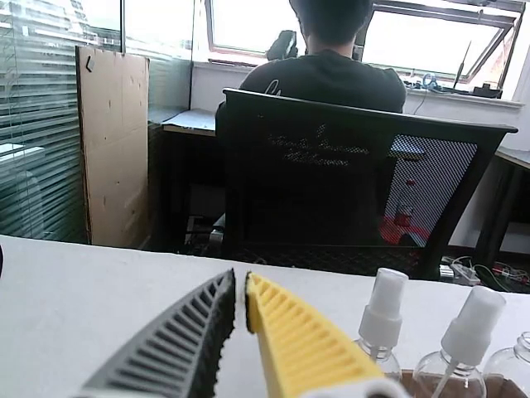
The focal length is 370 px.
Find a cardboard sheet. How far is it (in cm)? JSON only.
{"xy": [113, 79], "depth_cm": 109.5}
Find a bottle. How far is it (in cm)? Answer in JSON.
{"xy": [379, 327], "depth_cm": 21.8}
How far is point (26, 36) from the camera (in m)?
0.77
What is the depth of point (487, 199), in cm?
220.8
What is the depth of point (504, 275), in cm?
204.1
